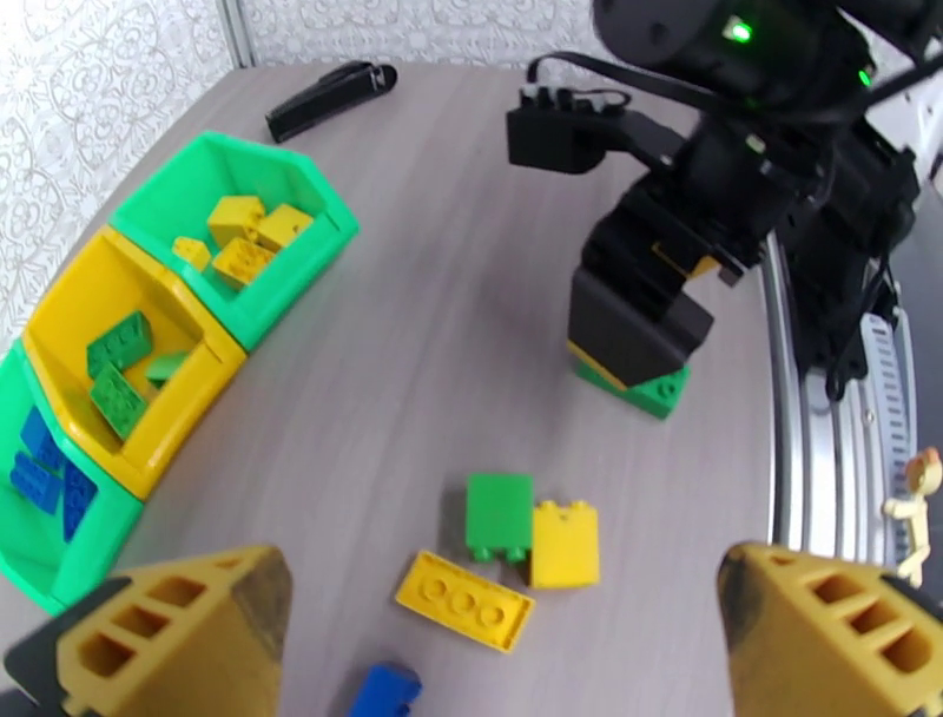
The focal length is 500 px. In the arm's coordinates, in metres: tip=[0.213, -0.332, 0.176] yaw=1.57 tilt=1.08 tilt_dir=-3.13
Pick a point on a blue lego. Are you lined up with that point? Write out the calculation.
Blue lego: at (390, 688)
Spot straight below the gripper: (500, 616)
Error right in the image ≈ -0.051 m
Error up in the image ≈ -0.040 m
Image right, in the arm's axes = (cos(yaw), sin(yaw)) = (cos(1.57), sin(1.57)) = (0.001, 1.000)
Image up, in the arm's axes = (-sin(yaw), cos(yaw)) = (-1.000, 0.001)
Move = error right × image right + error up × image up = -0.051 × (0.001, 1.000) + (-0.040) × (-1.000, 0.001) = (0.040, -0.051) m
Goal = tip + move = (0.213, -0.332) + (0.040, -0.051) = (0.253, -0.383) m
Length of the move = √(0.040² + (-0.051)²) = 0.065 m
Lined up (within 0.02 m)? 0.065 ≥ 0.02, so no
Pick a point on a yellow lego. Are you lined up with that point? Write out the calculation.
Yellow lego: at (466, 603)
Spot straight below the gripper: (500, 616)
Error right in the image ≈ -0.017 m
Error up in the image ≈ 0.008 m
Image right, in the arm's axes = (cos(yaw), sin(yaw)) = (cos(1.57), sin(1.57)) = (0.001, 1.000)
Image up, in the arm's axes = (-sin(yaw), cos(yaw)) = (-1.000, 0.001)
Move = error right × image right + error up × image up = -0.017 × (0.001, 1.000) + 0.008 × (-1.000, 0.001) = (-0.008, -0.017) m
Goal = tip + move = (0.213, -0.332) + (-0.008, -0.017) = (0.205, -0.349) m
Length of the move = √((-0.008)² + (-0.017)²) = 0.019 m
Lined up (within 0.02 m)? 0.019 < 0.02, so yes
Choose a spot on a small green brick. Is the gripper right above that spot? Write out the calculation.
Small green brick: at (123, 407)
Spot straight below the gripper: (500, 616)
Error right in the image ≈ -0.258 m
Error up in the image ≈ 0.099 m
Image right, in the arm's axes = (cos(yaw), sin(yaw)) = (cos(1.57), sin(1.57)) = (0.001, 1.000)
Image up, in the arm's axes = (-sin(yaw), cos(yaw)) = (-1.000, 0.001)
Move = error right × image right + error up × image up = -0.258 × (0.001, 1.000) + 0.099 × (-1.000, 0.001) = (-0.099, -0.258) m
Goal = tip + move = (0.213, -0.332) + (-0.099, -0.258) = (0.114, -0.590) m
Length of the move = √((-0.099)² + (-0.258)²) = 0.276 m
Lined up (within 0.02 m)? 0.276 ≥ 0.02, so no
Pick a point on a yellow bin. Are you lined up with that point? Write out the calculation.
Yellow bin: at (112, 280)
Spot straight below the gripper: (500, 616)
Error right in the image ≈ -0.314 m
Error up in the image ≈ 0.202 m
Image right, in the arm's axes = (cos(yaw), sin(yaw)) = (cos(1.57), sin(1.57)) = (0.001, 1.000)
Image up, in the arm's axes = (-sin(yaw), cos(yaw)) = (-1.000, 0.001)
Move = error right × image right + error up × image up = -0.314 × (0.001, 1.000) + 0.202 × (-1.000, 0.001) = (-0.202, -0.314) m
Goal = tip + move = (0.213, -0.332) + (-0.202, -0.314) = (0.011, -0.646) m
Length of the move = √((-0.202)² + (-0.314)²) = 0.373 m
Lined up (within 0.02 m)? 0.373 ≥ 0.02, so no
